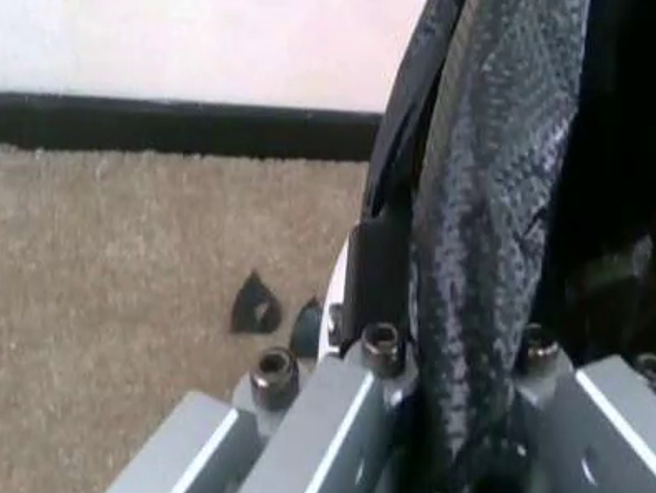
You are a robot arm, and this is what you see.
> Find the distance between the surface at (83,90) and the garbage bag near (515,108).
As the crow flies, the surface at (83,90) to the garbage bag near (515,108) is 477 mm.
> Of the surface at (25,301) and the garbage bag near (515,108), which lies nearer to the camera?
Of the two, the surface at (25,301) and the garbage bag near (515,108), the one nearest the camera is the garbage bag near (515,108).
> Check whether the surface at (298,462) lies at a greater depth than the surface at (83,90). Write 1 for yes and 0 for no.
0
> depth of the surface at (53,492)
Along the camera's viewing axis, the surface at (53,492) is 406 mm out.
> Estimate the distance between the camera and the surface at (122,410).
The surface at (122,410) sits 439 mm from the camera.
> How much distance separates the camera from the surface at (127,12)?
The distance between the lens and the surface at (127,12) is 444 mm.
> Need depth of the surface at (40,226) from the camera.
The photo places the surface at (40,226) at a depth of 484 mm.
